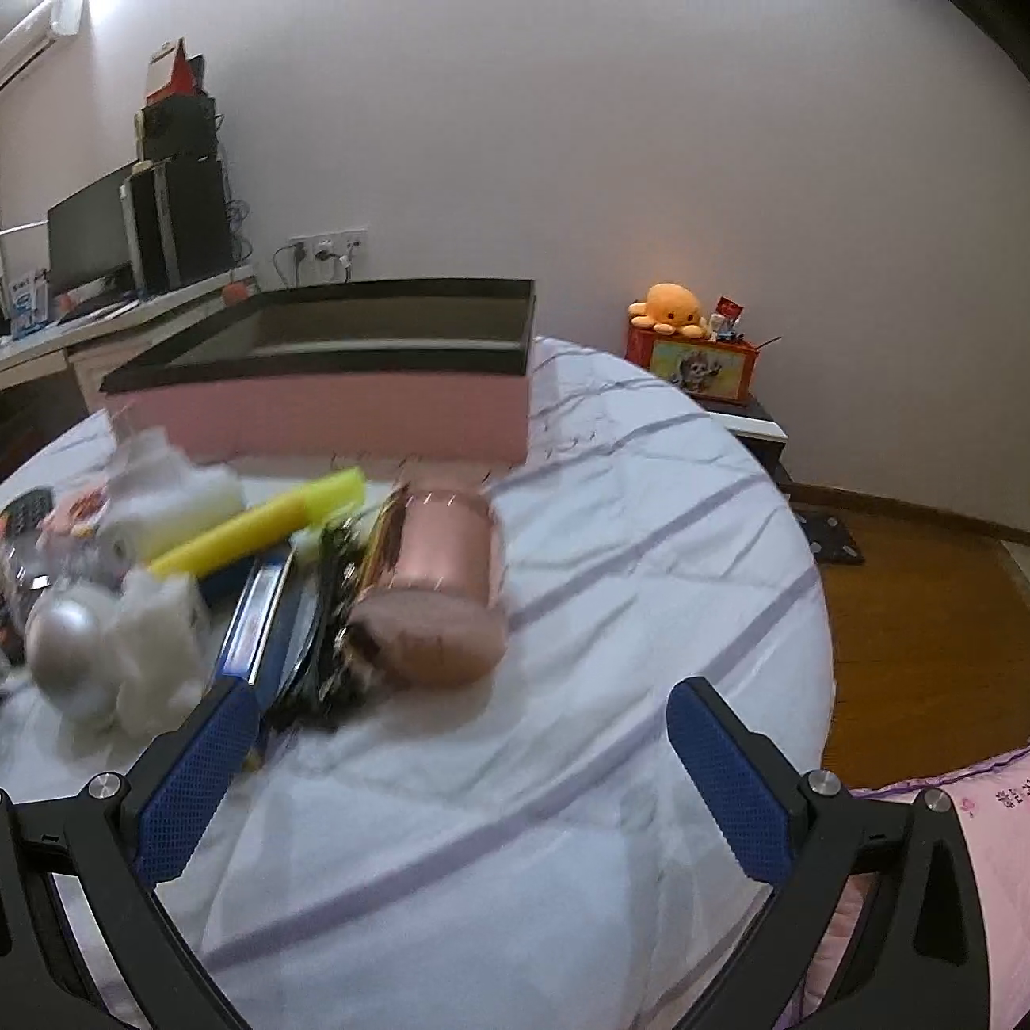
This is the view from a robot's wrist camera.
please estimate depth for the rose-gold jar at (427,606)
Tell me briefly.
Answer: Approximately 12.8 centimetres.
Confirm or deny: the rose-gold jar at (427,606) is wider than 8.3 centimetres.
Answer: Nope.
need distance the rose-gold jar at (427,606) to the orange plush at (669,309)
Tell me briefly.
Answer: Straight line: 116.2 centimetres.
